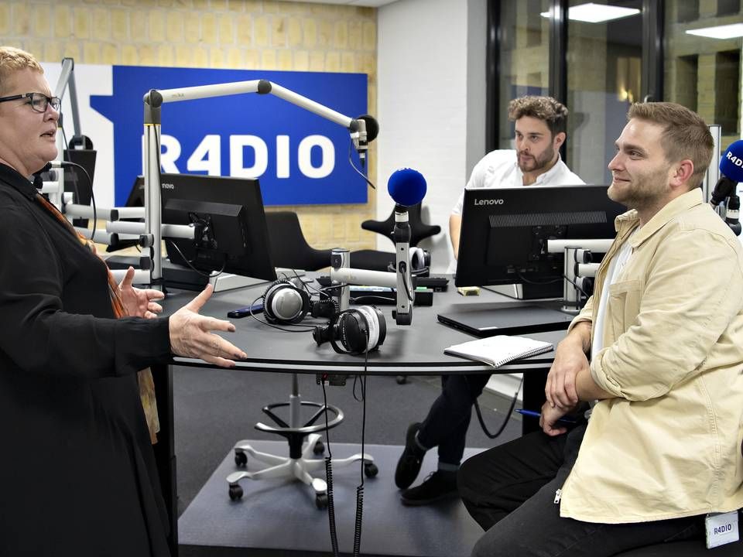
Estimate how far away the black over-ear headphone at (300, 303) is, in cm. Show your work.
Opposite edges: (263, 308), (335, 301)
Actual size across the line of sight: about 22.0 cm
Apparent size = sqrt((335 - 263)^2 + (308 - 301)^2) = 72 px
Focal length: about 810 px
Distance from the camera = focal length * actual size / apparent size = 810 * 22.0 / 72 = 247.5 cm
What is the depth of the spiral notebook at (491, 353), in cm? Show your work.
Opposite edges: (443, 351), (553, 346)
Actual size across the line of sight: about 28.8 cm
Apparent size = sqrt((553 - 443)^2 + (351 - 346)^2) = 110 px
Distance from the camera = focal length * actual size / apparent size = 810 * 28.8 / 110 = 212.1 cm
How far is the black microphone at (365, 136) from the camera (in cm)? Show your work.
Opposite edges: (367, 114), (363, 162)
Actual size across the line of sight: about 16.1 cm
Apparent size = sqrt((367 - 363)^2 + (162 - 114)^2) = 48 px
Distance from the camera = focal length * actual size / apparent size = 810 * 16.1 / 48 = 271.7 cm
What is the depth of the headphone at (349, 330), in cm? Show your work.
Opposite edges: (314, 340), (386, 324)
Actual size across the line of sight: about 19.1 cm
Apparent size = sqrt((386 - 314)^2 + (340 - 324)^2) = 74 px
Distance from the camera = focal length * actual size / apparent size = 810 * 19.1 / 74 = 209.1 cm
